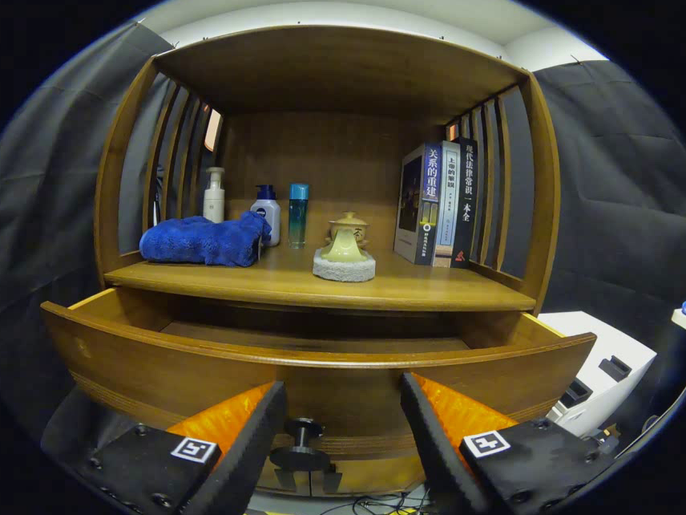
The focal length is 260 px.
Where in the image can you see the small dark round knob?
(302, 438)

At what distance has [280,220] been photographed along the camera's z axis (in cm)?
57.9

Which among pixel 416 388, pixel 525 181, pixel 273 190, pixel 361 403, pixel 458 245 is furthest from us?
pixel 525 181

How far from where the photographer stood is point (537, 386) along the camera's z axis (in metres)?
0.149

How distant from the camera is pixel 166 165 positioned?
34.6 cm

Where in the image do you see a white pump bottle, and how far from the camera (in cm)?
(214, 194), 49.1 cm

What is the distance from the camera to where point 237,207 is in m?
0.583

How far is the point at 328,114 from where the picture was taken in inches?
21.45

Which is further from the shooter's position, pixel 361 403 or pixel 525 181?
pixel 525 181

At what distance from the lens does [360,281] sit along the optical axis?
306 millimetres

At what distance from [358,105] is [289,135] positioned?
0.179 metres

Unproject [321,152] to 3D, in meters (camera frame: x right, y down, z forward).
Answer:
(-0.048, -0.282, 0.565)

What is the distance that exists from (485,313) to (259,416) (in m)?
0.343

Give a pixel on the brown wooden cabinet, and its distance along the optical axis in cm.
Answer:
(546,220), 24.2 cm

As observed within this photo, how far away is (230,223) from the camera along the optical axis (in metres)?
0.374

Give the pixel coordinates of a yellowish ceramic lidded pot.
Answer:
[353, 225]

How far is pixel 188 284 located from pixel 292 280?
0.395ft

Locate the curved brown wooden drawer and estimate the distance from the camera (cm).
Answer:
(142,364), 12.8 cm

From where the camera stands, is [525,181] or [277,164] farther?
[525,181]

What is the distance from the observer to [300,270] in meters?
0.344

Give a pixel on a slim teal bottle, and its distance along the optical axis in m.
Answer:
(298,214), 0.521 m

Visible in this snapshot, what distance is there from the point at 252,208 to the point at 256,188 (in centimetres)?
8.8

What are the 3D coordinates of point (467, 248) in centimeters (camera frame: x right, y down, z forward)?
(22.1, -2.2, 43.1)
